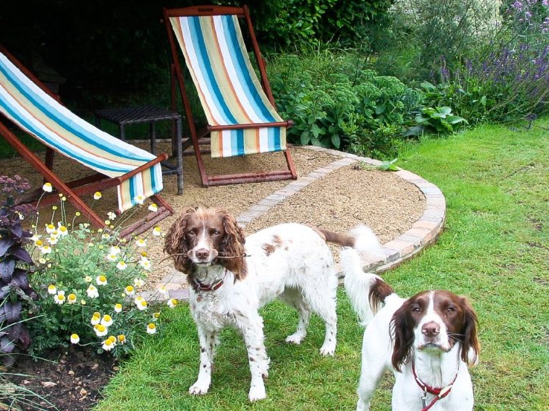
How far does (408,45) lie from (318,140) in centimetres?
308

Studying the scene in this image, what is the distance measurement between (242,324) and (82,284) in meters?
0.96

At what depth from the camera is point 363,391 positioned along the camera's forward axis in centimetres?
289

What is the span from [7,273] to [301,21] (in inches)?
335

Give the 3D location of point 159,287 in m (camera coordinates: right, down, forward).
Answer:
(-0.65, 0.47, 3.73)

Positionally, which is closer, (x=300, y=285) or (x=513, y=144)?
(x=300, y=285)

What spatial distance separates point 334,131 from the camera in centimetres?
750

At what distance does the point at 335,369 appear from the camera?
3.52m

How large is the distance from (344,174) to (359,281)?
3.40 m

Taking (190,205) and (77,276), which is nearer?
(77,276)

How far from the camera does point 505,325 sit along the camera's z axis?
151 inches

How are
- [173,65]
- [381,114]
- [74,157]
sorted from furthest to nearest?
1. [381,114]
2. [173,65]
3. [74,157]

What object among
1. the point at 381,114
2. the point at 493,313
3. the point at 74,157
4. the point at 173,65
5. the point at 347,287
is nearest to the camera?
the point at 347,287

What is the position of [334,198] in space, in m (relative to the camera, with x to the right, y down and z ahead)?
(0.53, -0.06, 5.83)

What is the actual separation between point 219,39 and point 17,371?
4.50 m

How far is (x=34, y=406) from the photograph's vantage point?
3139mm

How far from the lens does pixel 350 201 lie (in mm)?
5744

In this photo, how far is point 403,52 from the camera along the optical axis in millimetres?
9701

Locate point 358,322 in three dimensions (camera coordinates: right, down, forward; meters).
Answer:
(0.49, 0.68, 3.85)

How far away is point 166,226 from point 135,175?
1.71 feet

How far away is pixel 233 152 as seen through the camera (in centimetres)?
600

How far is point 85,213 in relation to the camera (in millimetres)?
4713

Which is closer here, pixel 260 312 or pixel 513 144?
pixel 260 312
